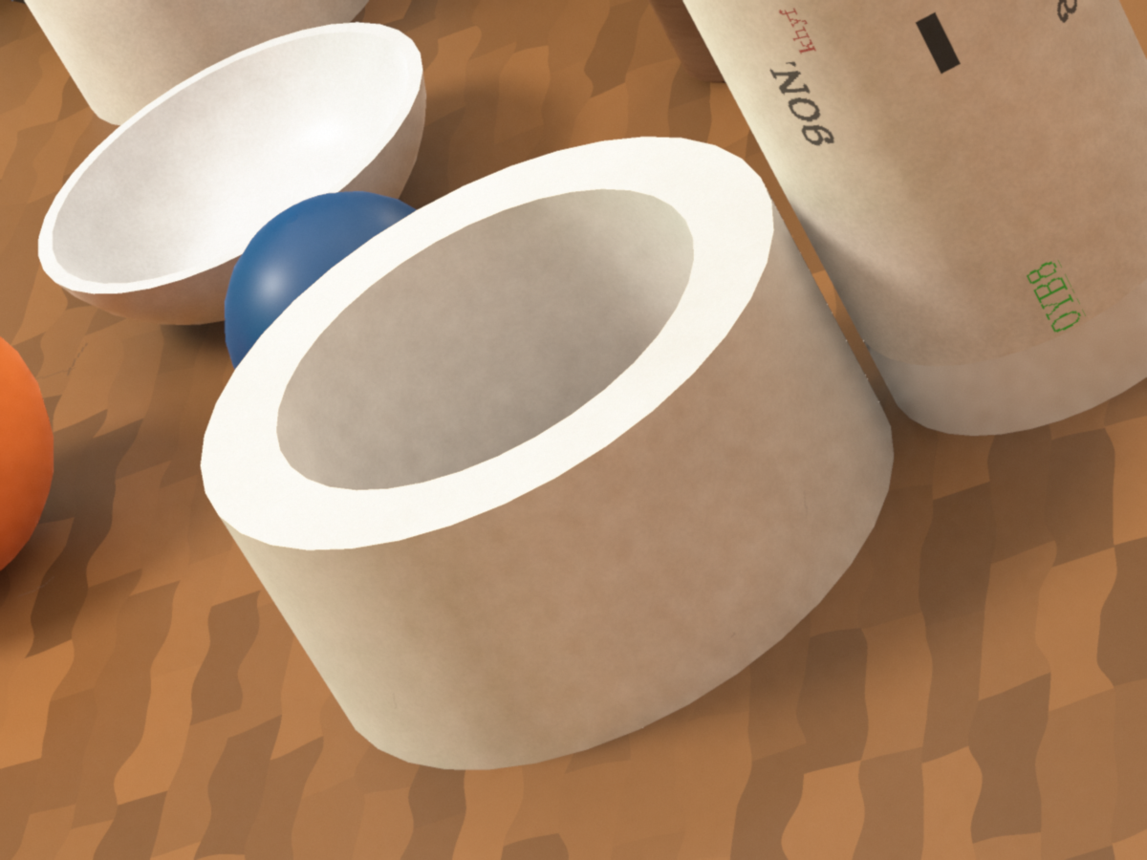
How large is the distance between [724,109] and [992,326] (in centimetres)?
15.6

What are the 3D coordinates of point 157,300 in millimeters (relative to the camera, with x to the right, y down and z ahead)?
(-80, -25, 851)

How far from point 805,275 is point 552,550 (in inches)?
2.69

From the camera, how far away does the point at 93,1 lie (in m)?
0.95

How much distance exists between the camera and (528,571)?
0.69 meters

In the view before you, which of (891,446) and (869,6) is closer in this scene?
(869,6)

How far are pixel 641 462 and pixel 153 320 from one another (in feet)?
0.67

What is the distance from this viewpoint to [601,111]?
0.88m

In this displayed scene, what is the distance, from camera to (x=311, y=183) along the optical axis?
0.90 metres

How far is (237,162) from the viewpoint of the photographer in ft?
2.99

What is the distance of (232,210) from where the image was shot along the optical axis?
2.973 feet

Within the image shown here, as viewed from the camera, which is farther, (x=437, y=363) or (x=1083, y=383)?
(x=437, y=363)

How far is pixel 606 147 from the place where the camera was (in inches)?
29.77

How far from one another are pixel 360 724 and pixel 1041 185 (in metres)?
0.14

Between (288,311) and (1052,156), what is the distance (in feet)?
0.47

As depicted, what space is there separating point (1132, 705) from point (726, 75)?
0.408 feet

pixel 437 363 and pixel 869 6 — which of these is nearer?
pixel 869 6

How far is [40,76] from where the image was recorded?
101.5cm

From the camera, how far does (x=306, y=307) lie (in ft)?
2.49

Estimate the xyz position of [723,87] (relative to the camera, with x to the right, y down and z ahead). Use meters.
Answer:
(0.029, -0.066, 0.861)

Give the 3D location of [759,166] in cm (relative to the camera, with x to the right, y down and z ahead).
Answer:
(3.5, -4.9, 83.0)
